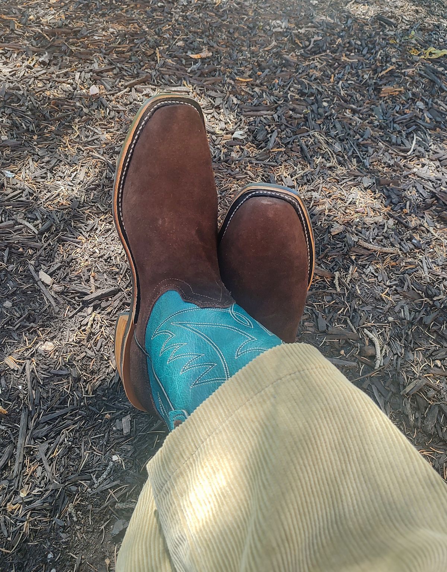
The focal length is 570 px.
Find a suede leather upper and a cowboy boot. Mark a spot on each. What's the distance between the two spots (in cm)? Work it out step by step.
Suede leather upper: pixel (169, 219), depth ≈ 55.6 cm
Cowboy boot: pixel (175, 268), depth ≈ 54.3 cm
Difference in the image plane ≈ 4.8 cm
Depth difference = 55.6 - 54.3 = 1.3 cm
Distance = √(difference in the image plane² + depth difference²) = √(4.8² + 1.3²) = 5.0 cm
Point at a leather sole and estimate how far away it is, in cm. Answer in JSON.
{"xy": [119, 185], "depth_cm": 56.2}
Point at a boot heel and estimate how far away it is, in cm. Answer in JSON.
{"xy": [124, 355], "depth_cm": 51.3}
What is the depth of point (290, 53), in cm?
72.1
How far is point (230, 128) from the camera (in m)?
0.666
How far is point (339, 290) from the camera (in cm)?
59.1
